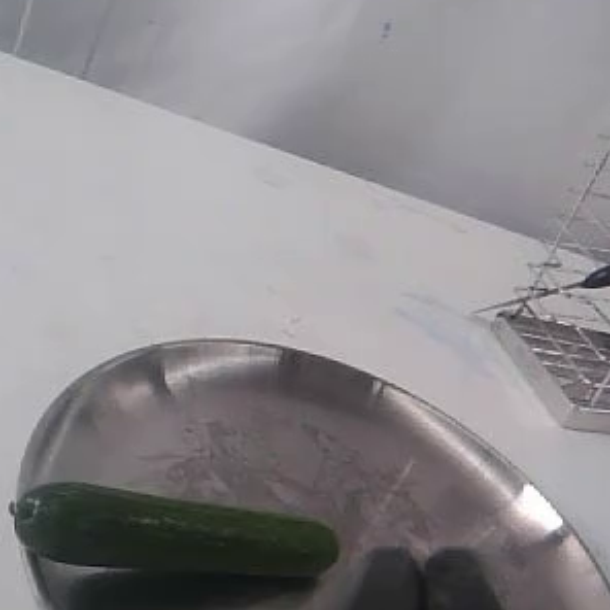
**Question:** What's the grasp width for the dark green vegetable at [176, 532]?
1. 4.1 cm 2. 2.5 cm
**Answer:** 2.

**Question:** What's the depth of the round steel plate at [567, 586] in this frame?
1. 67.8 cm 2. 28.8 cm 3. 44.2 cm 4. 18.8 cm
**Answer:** 3.

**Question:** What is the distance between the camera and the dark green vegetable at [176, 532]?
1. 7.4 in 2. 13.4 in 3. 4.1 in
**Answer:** 2.

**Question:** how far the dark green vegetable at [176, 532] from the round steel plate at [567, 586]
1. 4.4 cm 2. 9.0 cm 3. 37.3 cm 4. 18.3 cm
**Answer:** 4.

